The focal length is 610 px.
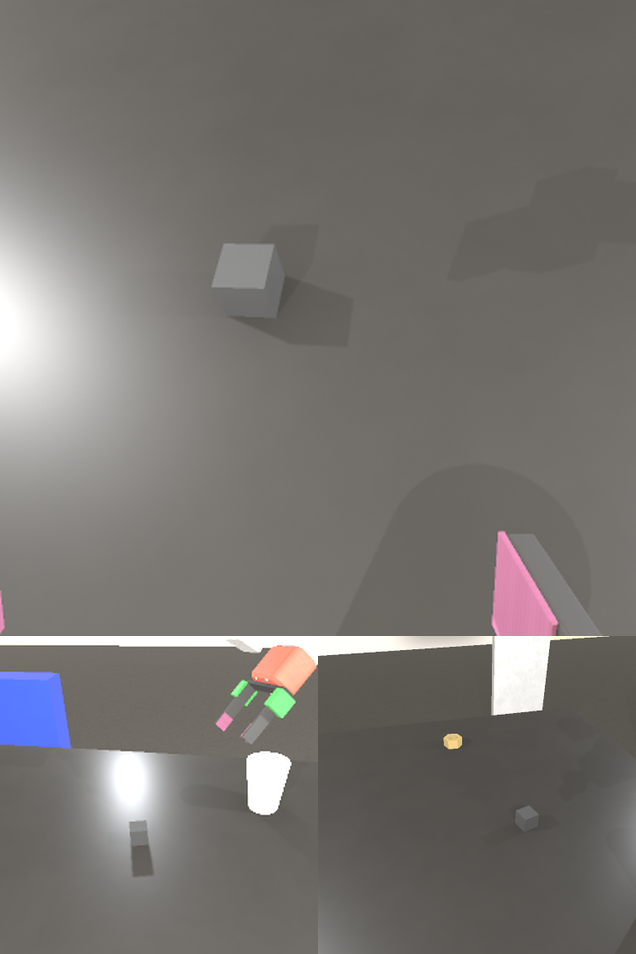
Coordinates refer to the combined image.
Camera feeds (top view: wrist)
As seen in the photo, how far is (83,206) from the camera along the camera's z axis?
38.6 cm

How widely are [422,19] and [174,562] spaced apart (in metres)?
0.386

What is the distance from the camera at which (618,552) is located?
0.236 meters

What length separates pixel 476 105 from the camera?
1.236ft

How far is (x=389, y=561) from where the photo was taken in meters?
0.247

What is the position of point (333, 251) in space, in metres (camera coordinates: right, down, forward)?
(0.009, -0.036, 0.334)

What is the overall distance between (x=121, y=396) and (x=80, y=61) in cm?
30.8

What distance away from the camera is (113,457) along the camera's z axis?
0.290 metres

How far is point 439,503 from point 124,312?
19.4 centimetres

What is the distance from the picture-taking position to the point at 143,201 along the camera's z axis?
0.379 metres

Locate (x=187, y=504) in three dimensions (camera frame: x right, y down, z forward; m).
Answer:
(-0.058, 0.083, 0.272)

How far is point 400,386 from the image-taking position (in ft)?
0.938

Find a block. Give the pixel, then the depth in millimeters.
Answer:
[249, 280], 298 millimeters

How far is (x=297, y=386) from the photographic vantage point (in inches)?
11.58
